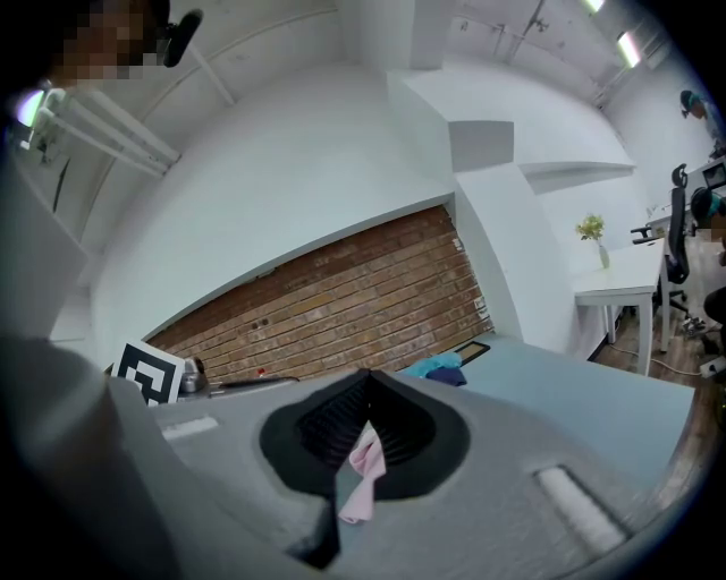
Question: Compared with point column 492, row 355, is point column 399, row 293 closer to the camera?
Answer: no

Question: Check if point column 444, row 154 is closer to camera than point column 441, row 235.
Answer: yes

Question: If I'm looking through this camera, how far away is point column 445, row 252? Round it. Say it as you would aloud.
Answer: seventy-eight centimetres

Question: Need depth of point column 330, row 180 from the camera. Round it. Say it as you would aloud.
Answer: sixty-nine centimetres

